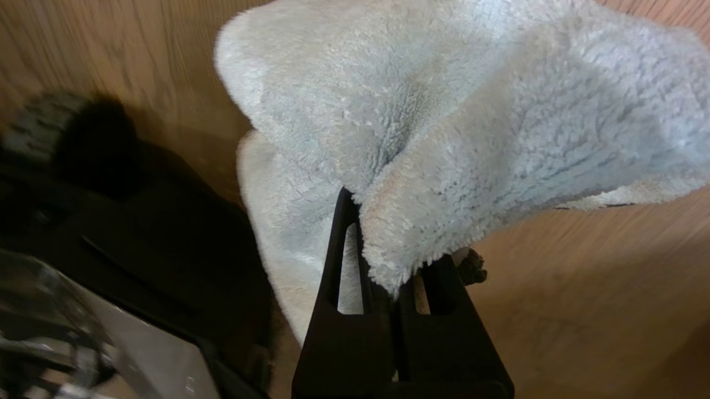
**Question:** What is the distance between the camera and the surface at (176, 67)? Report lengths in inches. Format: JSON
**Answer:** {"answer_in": 17}

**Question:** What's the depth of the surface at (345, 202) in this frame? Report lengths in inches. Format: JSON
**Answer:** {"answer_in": 4}

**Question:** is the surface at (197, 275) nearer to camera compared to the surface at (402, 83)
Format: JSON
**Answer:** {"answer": false}

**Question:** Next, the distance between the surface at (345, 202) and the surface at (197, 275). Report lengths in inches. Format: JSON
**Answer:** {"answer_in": 12}

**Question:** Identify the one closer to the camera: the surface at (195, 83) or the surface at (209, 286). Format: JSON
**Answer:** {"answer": "surface at (209, 286)"}

